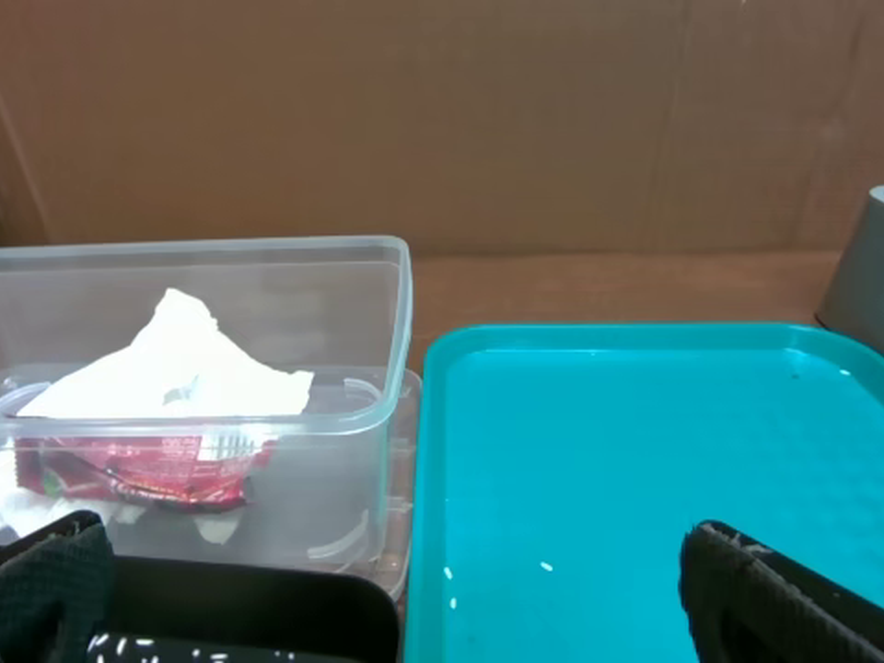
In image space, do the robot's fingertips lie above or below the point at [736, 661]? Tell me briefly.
The robot's fingertips appear above the point at [736, 661] in the picture.

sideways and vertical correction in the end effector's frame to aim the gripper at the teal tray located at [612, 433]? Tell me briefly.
Go 12.8 cm to the right and 14.1 cm down.

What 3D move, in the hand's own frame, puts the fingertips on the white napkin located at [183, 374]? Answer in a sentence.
Go 13.0 cm to the left, 10.7 cm down and 23.8 cm forward.

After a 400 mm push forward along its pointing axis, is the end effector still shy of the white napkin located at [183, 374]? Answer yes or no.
no

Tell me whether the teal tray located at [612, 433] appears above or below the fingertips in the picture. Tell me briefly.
The teal tray located at [612, 433] appears above the fingertips in the picture.

